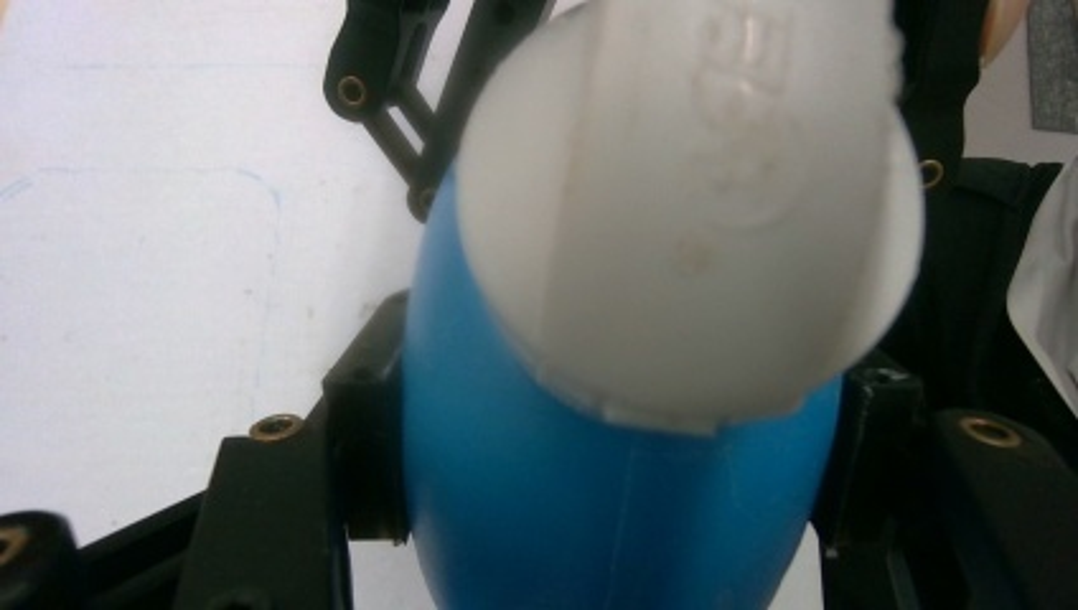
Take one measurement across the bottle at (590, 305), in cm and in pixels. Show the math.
Actual span ≈ 6.0 cm
Opposite edges: (410, 305), (896, 305)
Span in the image = 896 - 410 = 486 px
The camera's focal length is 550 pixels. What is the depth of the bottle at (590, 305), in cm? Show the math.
Distance = focal length * actual span / span in the image = 550 * 6.0 / 486 = 6.8 cm
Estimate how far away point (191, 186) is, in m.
0.330
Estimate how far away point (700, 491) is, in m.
0.068
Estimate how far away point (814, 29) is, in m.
0.062
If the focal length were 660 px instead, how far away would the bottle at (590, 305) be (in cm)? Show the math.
Distance = focal length * actual span / span in the image = 660 * 6.0 / 486 = 8.1 cm
